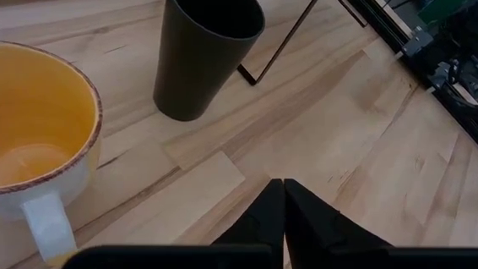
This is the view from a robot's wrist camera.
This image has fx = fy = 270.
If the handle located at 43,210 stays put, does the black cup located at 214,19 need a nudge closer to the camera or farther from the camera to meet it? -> closer
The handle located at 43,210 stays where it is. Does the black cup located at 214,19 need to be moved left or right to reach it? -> left
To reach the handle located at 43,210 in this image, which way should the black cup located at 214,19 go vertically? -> down
